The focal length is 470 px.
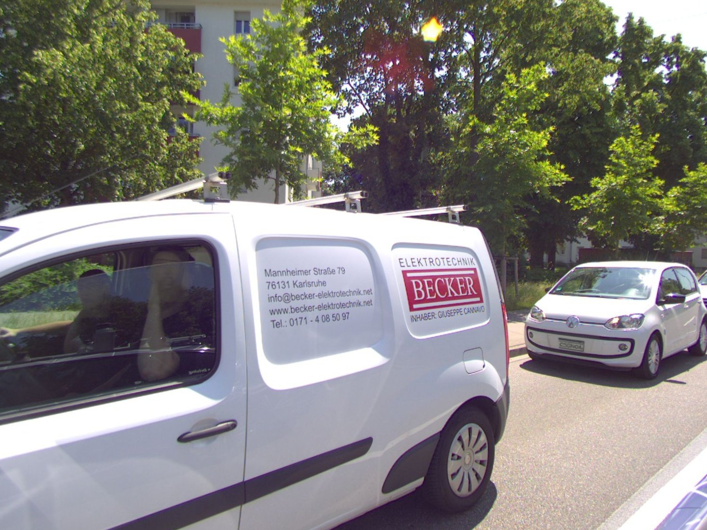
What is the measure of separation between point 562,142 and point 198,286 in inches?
1042

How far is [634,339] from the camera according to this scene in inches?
239

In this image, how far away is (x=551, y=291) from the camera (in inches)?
294

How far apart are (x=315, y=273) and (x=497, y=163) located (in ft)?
40.4

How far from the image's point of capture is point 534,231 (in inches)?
1006

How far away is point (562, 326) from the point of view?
660cm

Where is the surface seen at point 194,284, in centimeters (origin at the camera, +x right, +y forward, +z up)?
(-67, 196, -8)

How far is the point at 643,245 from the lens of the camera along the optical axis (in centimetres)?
3360

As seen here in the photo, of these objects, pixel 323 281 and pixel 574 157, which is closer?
pixel 323 281

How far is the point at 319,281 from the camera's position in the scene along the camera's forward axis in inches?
88.0

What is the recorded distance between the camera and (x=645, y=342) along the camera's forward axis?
6021mm

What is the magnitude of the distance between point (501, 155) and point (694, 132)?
27203 millimetres

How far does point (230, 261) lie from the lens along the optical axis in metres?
1.92

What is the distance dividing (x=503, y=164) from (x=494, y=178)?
75cm

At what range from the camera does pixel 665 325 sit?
248 inches

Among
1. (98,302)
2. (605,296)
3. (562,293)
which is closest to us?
(98,302)

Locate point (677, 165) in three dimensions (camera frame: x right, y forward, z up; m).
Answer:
(22.23, 33.75, 6.58)

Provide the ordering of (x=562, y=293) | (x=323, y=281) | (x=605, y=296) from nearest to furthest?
(x=323, y=281), (x=605, y=296), (x=562, y=293)

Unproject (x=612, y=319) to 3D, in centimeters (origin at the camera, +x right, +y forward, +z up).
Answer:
(331, 628, -68)

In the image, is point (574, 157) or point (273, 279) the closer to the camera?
point (273, 279)

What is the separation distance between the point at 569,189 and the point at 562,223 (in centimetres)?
186

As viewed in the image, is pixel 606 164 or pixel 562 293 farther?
pixel 606 164

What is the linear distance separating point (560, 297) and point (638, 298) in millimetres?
955
